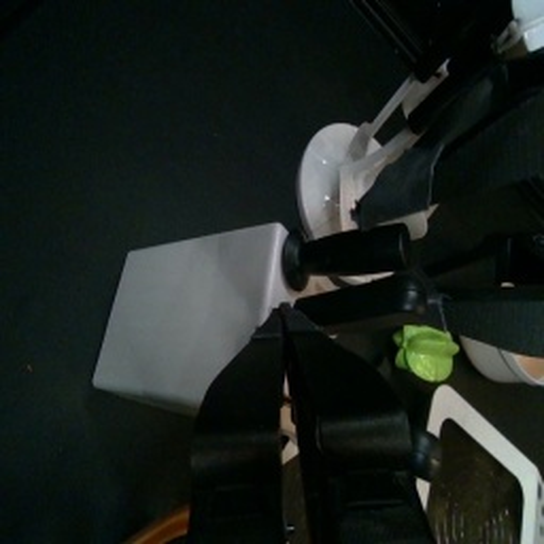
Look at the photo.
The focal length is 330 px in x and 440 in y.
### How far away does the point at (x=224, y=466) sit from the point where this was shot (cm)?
6.9 centimetres, roughly.

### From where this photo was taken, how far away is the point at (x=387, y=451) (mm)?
The point at (x=387, y=451) sits about 71 millimetres away.

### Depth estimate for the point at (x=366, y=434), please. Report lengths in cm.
Roughly 7.1 centimetres.

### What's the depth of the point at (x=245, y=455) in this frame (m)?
Roughly 0.069 metres from the viewpoint.

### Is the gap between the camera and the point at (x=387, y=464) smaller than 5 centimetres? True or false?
false

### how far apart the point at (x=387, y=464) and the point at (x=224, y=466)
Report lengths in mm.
35 millimetres or so.

